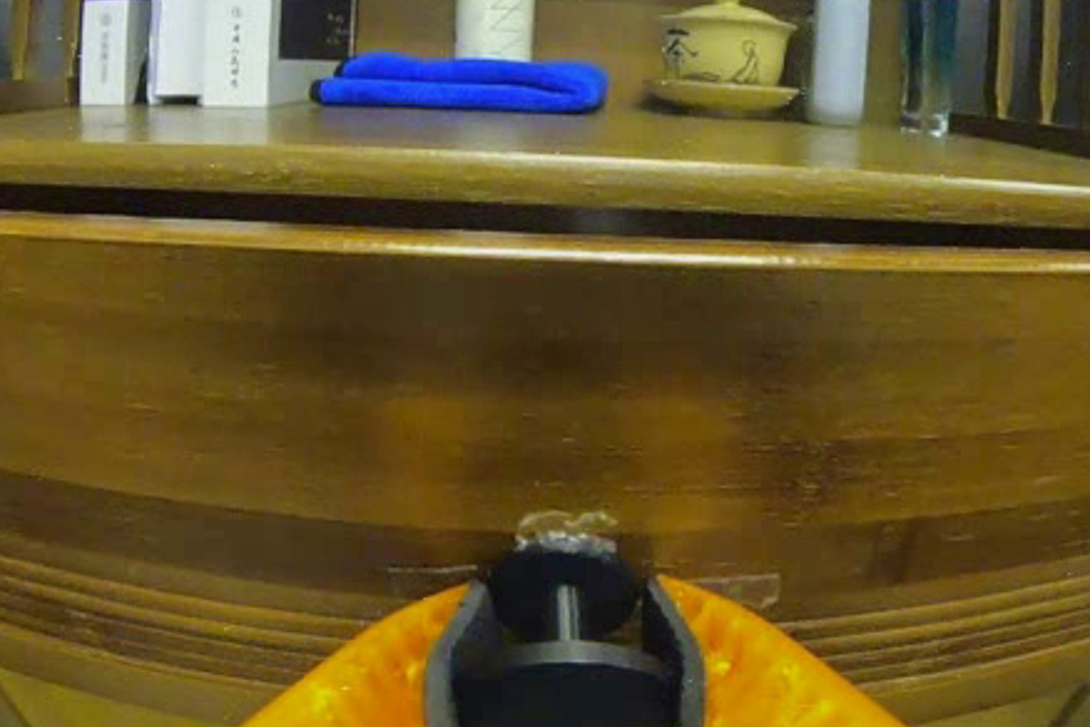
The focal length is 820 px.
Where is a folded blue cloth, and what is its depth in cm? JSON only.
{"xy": [464, 83], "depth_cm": 38.8}
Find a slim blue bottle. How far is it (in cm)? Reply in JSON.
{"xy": [931, 33], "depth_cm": 44.5}
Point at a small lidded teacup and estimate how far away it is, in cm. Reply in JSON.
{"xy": [727, 48], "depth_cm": 41.5}
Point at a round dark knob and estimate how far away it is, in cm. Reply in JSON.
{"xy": [566, 661], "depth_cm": 11.1}
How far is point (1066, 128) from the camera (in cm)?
36.1
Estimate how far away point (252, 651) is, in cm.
15.8
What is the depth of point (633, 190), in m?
0.196
